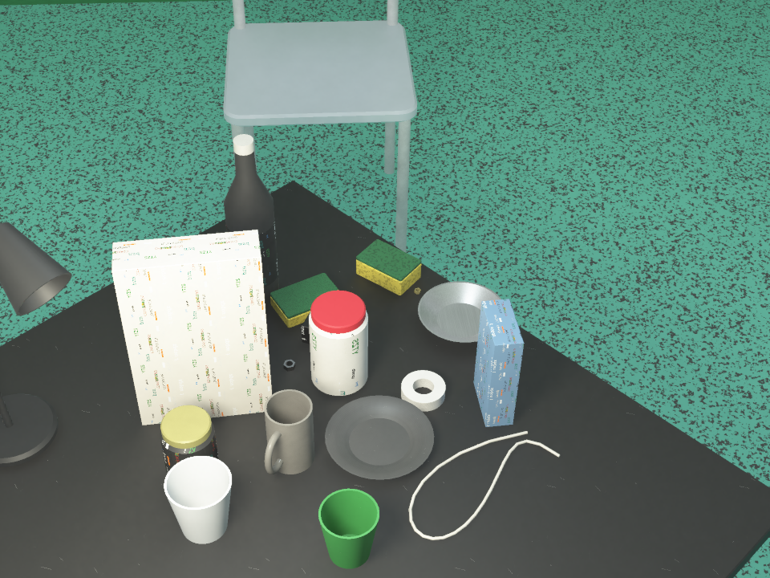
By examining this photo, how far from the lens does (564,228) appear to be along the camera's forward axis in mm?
2969

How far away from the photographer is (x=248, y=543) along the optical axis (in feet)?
4.903

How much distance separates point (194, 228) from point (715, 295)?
133.3 centimetres

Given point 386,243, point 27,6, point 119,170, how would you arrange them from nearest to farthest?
point 386,243 < point 119,170 < point 27,6

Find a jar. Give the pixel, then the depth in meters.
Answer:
[338,343], 1.608 meters

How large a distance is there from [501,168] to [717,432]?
1.036m

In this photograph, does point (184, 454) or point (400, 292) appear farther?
point (400, 292)

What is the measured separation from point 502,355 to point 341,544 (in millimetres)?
342

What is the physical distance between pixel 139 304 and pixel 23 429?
29.1 cm

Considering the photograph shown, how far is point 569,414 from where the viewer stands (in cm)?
167.0

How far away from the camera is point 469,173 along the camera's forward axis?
10.303ft

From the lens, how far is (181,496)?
4.919 ft

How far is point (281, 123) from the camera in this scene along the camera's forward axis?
253.6cm

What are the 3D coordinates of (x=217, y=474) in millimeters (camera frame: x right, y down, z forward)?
(-221, 244, 1492)

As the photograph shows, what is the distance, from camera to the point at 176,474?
147.6 cm

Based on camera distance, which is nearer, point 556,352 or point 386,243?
point 556,352

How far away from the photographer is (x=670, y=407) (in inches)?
98.85

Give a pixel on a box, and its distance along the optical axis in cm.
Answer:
(498, 362), 155.8 cm

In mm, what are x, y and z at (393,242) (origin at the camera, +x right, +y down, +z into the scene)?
(22, -121, 2918)
